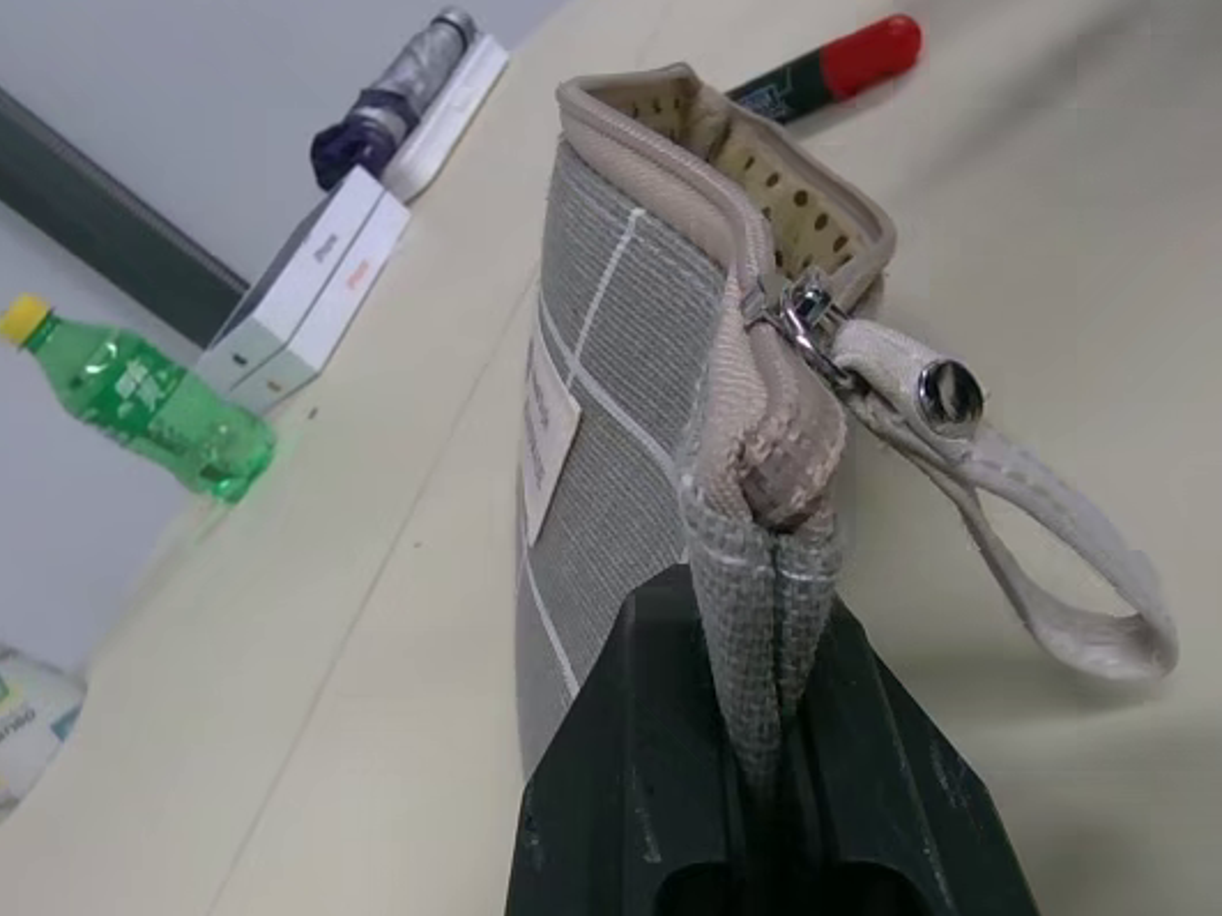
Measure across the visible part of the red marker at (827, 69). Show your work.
True span ~ 1.9 cm
Opposite edges: (818, 50), (843, 102)
Span in pixels = sqrt((843 - 818)**2 + (102 - 50)**2) = 58 px
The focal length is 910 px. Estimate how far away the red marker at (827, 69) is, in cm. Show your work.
Depth = focal length * true span / span in pixels = 910 * 1.9 / 58 = 29.8 cm
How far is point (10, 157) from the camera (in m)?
0.821
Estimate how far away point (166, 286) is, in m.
0.908
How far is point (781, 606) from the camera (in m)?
0.065
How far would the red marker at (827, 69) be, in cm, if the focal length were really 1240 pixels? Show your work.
Depth = focal length * true span / span in pixels = 1240 * 1.9 / 58 = 40.6 cm
